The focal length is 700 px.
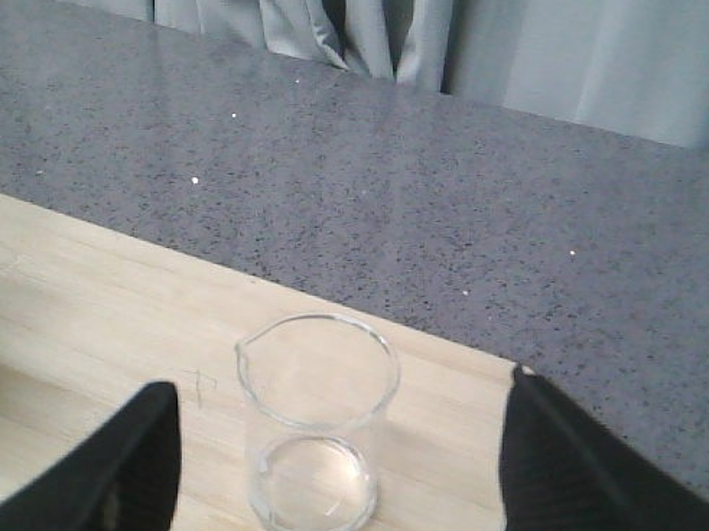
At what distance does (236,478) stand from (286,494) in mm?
35

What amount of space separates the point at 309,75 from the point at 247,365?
0.426 m

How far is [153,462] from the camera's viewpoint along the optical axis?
9.5 cm

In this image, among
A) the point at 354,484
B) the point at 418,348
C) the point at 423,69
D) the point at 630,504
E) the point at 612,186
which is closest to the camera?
the point at 630,504

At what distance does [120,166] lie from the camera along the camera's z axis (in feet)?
1.475

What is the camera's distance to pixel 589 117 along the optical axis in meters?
0.563

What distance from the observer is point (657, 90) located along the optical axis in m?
0.533

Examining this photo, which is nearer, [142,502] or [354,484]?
[142,502]

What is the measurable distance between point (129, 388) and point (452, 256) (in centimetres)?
19.7

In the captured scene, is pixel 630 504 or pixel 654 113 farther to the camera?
pixel 654 113

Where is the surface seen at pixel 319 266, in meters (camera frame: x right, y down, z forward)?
(-0.019, 0.000, 0.384)

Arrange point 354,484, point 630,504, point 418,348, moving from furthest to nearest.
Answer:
point 418,348, point 354,484, point 630,504

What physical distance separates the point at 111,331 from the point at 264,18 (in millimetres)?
414

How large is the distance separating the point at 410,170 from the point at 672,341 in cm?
19.8

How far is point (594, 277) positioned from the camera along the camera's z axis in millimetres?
398

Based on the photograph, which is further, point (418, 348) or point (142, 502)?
point (418, 348)

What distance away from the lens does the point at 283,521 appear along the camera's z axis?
229mm

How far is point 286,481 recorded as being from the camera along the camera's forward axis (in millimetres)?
220

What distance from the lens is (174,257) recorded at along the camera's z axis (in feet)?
1.141

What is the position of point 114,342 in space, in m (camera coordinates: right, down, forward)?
(-0.101, 0.032, 0.299)

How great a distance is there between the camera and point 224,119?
0.518m

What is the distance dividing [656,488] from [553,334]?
282 millimetres

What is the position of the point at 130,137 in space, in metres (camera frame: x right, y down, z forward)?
(-0.153, -0.087, 0.481)
